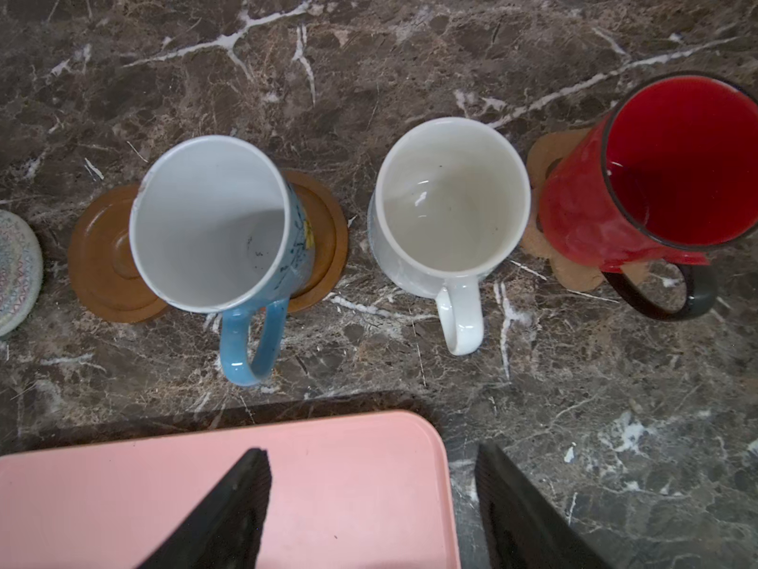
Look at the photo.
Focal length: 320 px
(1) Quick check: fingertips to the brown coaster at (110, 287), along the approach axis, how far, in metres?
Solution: The brown coaster at (110, 287): 0.176 m.
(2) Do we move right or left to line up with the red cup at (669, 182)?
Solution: Right, I think.
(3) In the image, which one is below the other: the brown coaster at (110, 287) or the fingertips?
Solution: The fingertips appear below the brown coaster at (110, 287) in the image.
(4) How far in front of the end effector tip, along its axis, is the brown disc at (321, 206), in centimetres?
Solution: About 19.5 cm along the axis.
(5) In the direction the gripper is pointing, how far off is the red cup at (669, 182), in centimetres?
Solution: Around 15.6 cm forward.
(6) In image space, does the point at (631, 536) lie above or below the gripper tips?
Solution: The point at (631, 536) appears below the gripper tips in the picture.
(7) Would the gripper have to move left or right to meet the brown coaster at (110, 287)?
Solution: The brown coaster at (110, 287)? left.
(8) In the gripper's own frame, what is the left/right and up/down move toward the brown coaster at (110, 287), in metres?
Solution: Move the gripper 0.217 m left and 0.036 m down.
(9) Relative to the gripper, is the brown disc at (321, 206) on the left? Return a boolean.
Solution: true
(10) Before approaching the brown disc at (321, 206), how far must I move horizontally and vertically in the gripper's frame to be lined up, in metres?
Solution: In the gripper frame, pointing the fingers straight at the brown disc at (321, 206) calls for a shift of 0.039 m left and 0.022 m up.
